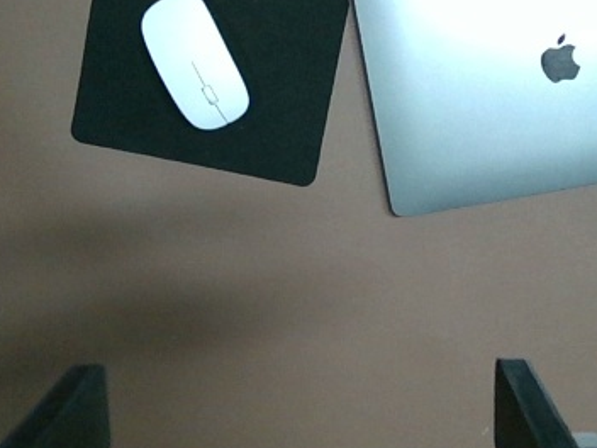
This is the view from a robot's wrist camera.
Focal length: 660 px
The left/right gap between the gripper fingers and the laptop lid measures 7.0 in right.
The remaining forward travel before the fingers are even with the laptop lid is 14.5 in.
